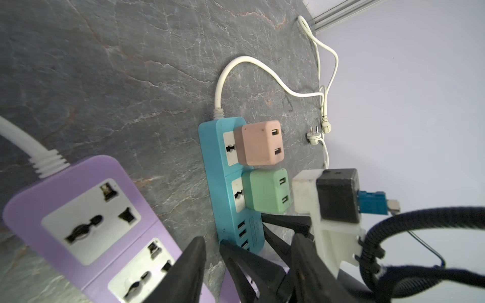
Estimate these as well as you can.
Query: Is the plugged pink block more than 9 centimetres wide, edge to edge?
Result: No
Query: Which is further off, the plugged pink block or the purple socket strip at 53,192?
Result: My answer is the plugged pink block.
Query: Estimate the distance between the camera and the green plug.
Result: The green plug sits about 17.4 centimetres away.
